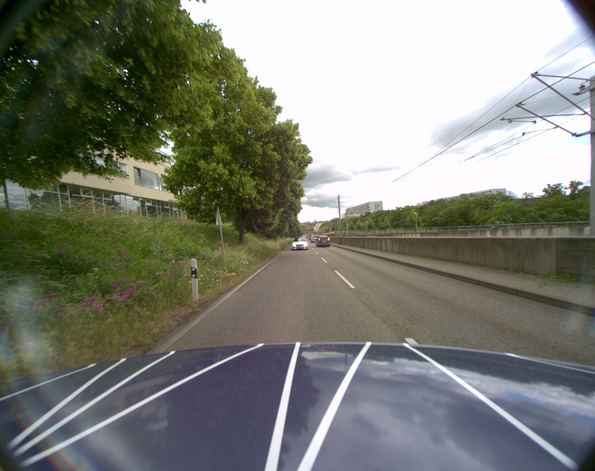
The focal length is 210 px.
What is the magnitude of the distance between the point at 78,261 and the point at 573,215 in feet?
228

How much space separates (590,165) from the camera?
8458 mm

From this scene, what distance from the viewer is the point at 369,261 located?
13.1 m

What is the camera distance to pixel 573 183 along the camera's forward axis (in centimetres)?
4398

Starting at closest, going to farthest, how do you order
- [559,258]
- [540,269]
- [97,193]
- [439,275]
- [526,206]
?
[559,258], [540,269], [439,275], [97,193], [526,206]

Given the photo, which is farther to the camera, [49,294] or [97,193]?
[97,193]

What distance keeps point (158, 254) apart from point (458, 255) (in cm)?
1188

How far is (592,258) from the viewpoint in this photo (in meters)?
4.66

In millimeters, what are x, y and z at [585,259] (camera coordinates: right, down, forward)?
(6553, 488, 4781)

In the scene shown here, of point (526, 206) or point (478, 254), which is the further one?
point (526, 206)

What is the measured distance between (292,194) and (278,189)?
1.32 m

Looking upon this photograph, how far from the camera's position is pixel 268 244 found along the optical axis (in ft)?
78.7

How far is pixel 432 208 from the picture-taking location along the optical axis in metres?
69.6

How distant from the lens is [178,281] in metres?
5.68

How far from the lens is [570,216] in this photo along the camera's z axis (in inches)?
1566

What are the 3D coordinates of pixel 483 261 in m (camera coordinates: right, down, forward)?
(6.51, 0.84, 7.36)

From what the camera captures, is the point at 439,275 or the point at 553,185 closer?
the point at 439,275

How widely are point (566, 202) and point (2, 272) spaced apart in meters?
69.4

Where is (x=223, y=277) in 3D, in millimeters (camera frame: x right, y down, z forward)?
(-2601, 1363, 7230)

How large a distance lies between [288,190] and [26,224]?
11.3 meters

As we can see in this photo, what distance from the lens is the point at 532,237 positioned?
1534 cm

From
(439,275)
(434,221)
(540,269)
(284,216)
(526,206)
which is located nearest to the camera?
(540,269)

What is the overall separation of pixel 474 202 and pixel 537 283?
216 feet
